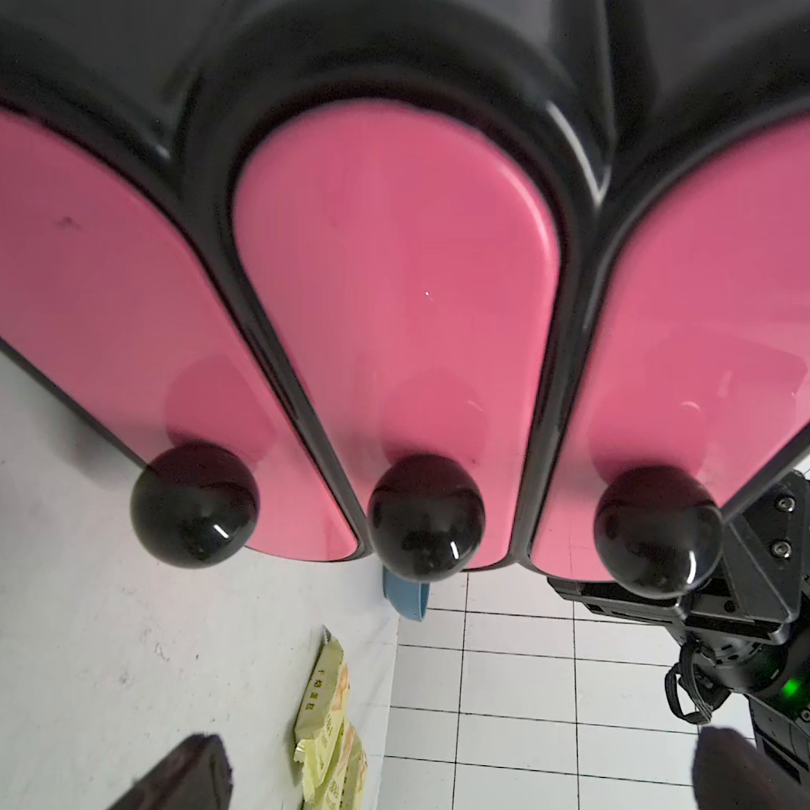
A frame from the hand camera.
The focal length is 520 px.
Q: Left/right offset of the pulled-out pink drawer located at (28, 229) with respect to the end effector? Report lengths in centimeters. Just the number. Use signs: + is right.
A: -5.6
Q: How much more must the gripper move forward for its fingers to be level with the pulled-out pink drawer located at (28, 229)? Report lengths in centimeters. Just the number.
A: 1.3
Q: In the eye-in-hand camera, how far vertically is the pulled-out pink drawer located at (28, 229) from the gripper's approach line? Report lengths in centimeters. Just the number. Count up as positive.
A: 8.2
